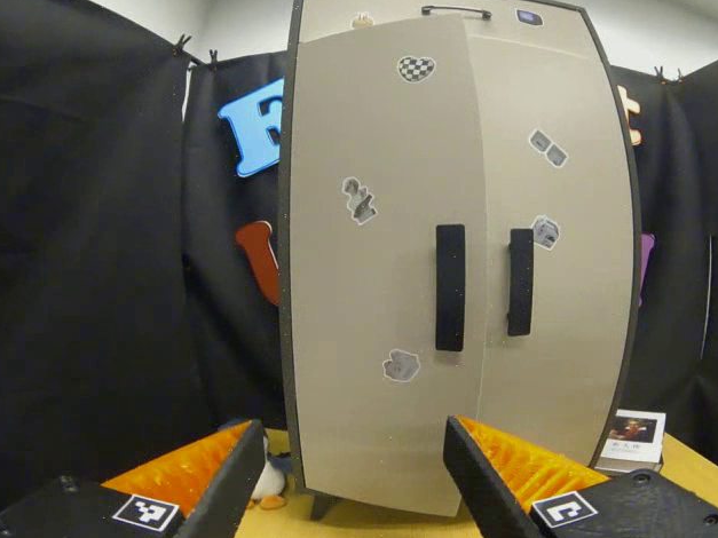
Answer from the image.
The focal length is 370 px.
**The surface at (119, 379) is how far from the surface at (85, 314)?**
The distance is about 0.237 metres.

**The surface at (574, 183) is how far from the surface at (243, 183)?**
The distance is about 0.996 metres.

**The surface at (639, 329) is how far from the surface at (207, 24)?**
The distance is about 2.449 metres.

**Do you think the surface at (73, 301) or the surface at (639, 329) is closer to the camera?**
Closer: the surface at (73, 301)

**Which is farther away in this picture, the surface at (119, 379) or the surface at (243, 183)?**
Farther: the surface at (243, 183)

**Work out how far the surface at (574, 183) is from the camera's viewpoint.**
The camera is 0.411 metres from the surface at (574, 183).

